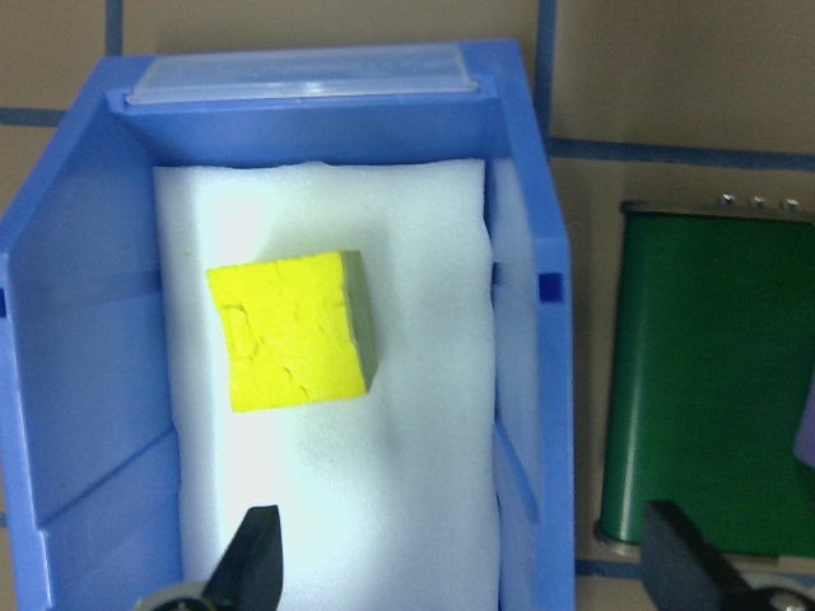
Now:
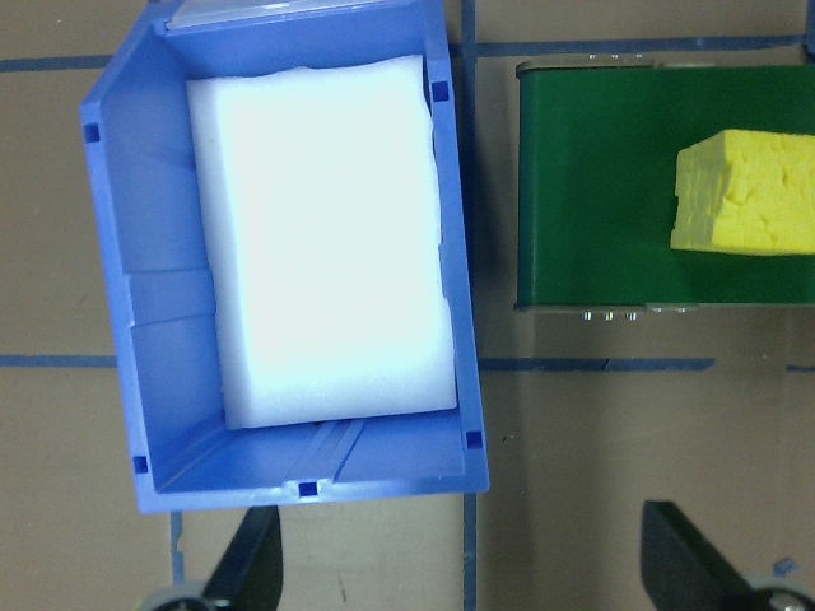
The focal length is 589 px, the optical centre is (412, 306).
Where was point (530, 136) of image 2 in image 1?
[637, 300]
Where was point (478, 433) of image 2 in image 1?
out of view
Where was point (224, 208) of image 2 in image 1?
[198, 346]
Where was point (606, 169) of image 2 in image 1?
[737, 353]
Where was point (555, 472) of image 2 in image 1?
out of view
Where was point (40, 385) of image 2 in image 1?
out of view
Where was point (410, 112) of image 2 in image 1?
[465, 244]
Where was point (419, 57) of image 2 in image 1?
[481, 163]
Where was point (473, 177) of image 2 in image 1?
hidden
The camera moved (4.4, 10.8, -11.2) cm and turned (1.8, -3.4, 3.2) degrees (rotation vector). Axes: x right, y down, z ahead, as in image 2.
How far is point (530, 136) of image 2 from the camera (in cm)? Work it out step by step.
Same point in image 1: (637, 300)
Lens distortion: small
Corrected for the turn = (637, 300) rotated by (-1.8, 3.4, -3.2) degrees = (678, 305)
Parallax in y = 305 − 136 = 169 px
Pixels from centre = 305 − 306 = -1 px
Depth = (focal length × move down − pixels from centre × move ahead) / parallax = (589 × 10.8 − (-1) × (-11.2)) / 169 = (6361.2 − 11.2) / 169 = 6350 / 169 = 37.6 cm
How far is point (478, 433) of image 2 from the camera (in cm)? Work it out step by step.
Same point in image 1: out of view, so can't triangulate
Estimated depth ≈ 32.1 cm
